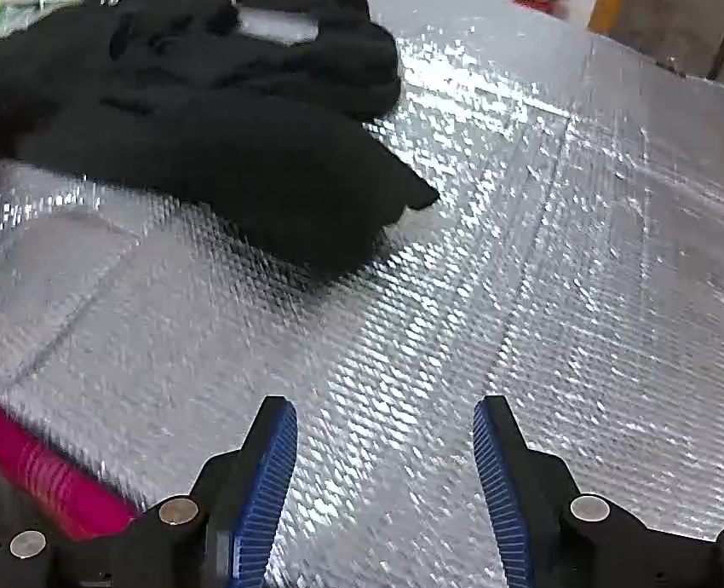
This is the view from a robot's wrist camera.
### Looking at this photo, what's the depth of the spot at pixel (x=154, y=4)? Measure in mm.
About 430 millimetres

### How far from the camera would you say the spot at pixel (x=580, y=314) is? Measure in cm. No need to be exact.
About 27 centimetres

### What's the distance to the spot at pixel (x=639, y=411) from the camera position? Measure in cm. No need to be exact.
About 23 centimetres

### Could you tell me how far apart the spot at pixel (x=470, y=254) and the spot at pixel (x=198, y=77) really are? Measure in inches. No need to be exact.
About 9 inches

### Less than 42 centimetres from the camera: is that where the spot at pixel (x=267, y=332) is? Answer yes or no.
Yes

